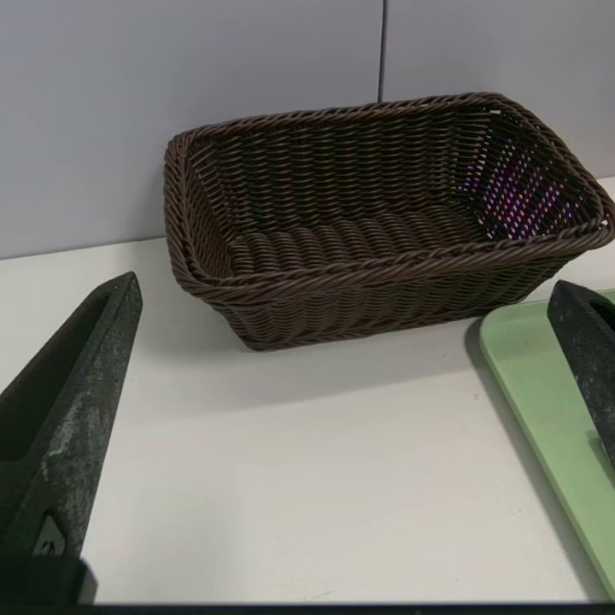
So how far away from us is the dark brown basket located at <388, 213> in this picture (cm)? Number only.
51.5
